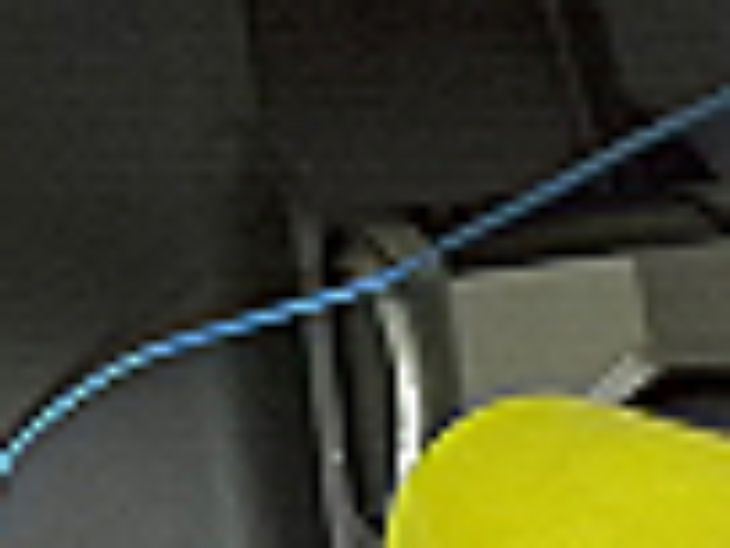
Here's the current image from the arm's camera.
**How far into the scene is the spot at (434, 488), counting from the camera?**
7.1 inches

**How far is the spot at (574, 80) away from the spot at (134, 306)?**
10.5 inches

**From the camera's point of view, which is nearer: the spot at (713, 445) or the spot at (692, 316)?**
the spot at (713, 445)

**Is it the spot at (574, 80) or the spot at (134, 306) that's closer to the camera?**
the spot at (134, 306)

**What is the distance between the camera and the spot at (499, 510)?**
6.3 inches

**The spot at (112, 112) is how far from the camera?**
15.7 inches

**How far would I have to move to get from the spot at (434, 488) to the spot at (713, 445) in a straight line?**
1.9 inches

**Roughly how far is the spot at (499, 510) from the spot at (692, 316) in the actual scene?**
4.4 inches

